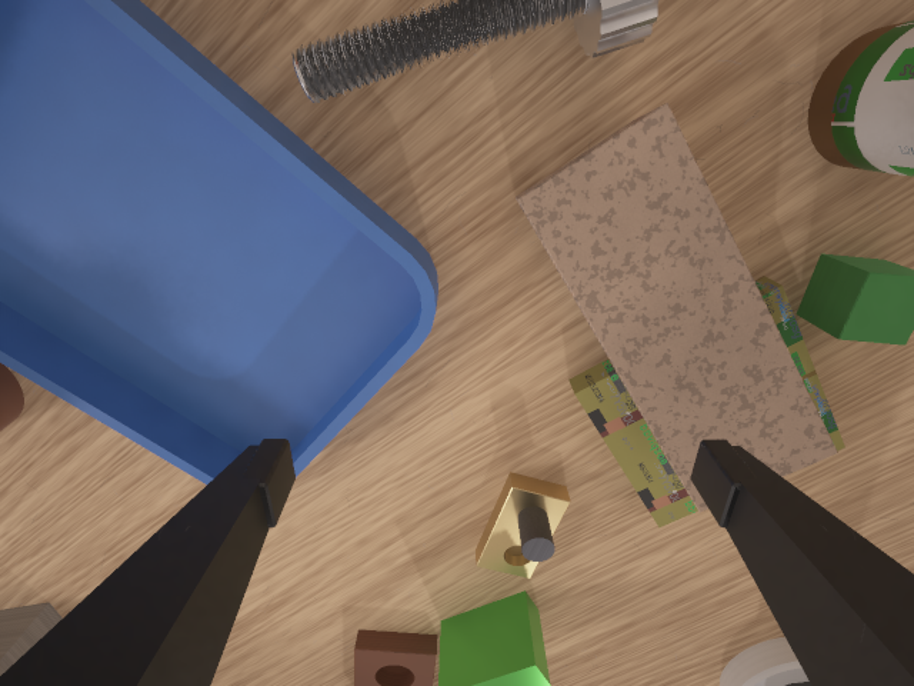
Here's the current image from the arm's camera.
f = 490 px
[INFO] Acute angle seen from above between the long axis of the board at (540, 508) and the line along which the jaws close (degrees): 73
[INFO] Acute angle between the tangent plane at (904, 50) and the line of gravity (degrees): 0
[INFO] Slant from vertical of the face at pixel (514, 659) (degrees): 0
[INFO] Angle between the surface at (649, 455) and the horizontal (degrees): 0
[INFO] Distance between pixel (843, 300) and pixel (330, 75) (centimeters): 23.6
